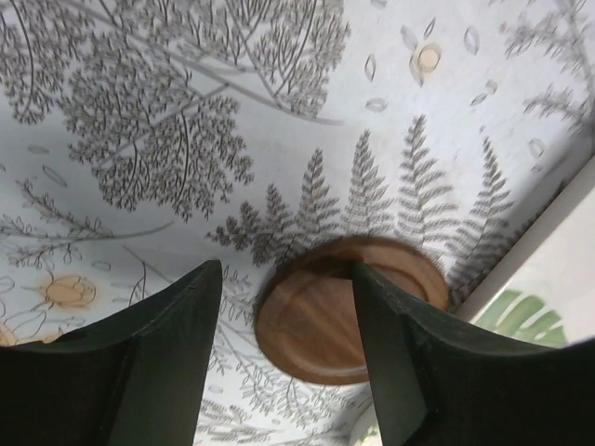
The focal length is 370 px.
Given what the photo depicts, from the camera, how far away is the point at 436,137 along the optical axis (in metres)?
0.131

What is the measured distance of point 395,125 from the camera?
0.417ft

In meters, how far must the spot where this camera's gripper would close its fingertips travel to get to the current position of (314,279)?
0.013

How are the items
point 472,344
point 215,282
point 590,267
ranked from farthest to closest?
point 590,267
point 215,282
point 472,344

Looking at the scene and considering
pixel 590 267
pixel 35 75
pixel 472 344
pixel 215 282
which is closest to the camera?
pixel 472 344

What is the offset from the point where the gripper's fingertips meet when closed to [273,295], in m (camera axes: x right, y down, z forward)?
(-0.006, 0.011, 0.004)

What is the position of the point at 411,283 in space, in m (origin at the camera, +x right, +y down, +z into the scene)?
(0.053, 0.025, 0.158)

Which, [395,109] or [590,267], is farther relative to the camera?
[590,267]

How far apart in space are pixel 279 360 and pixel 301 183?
0.297 ft

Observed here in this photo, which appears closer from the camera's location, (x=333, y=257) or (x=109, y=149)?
(x=109, y=149)

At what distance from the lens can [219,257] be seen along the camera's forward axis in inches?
5.81

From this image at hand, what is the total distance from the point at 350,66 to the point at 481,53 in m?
0.043

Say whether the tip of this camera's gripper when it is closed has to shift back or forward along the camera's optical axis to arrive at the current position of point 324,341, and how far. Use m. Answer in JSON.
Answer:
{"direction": "forward", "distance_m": 0.022}

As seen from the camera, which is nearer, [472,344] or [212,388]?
[472,344]

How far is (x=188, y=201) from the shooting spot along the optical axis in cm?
13.3

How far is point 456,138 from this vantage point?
0.132 metres

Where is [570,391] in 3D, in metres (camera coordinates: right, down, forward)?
(0.030, 0.018, 0.039)

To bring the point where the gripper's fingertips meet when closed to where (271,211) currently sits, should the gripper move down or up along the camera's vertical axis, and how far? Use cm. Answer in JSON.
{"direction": "up", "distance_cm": 2.4}

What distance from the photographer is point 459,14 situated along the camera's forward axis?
111mm

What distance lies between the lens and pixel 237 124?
121 millimetres

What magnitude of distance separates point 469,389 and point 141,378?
0.059 meters

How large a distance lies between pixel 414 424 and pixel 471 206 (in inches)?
3.93

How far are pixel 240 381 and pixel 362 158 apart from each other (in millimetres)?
131

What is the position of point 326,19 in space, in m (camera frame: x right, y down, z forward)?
(0.011, -0.062, 0.108)

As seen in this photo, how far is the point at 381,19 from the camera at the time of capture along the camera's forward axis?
0.358 ft

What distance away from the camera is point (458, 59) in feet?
0.386

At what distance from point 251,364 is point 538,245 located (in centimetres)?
13.9
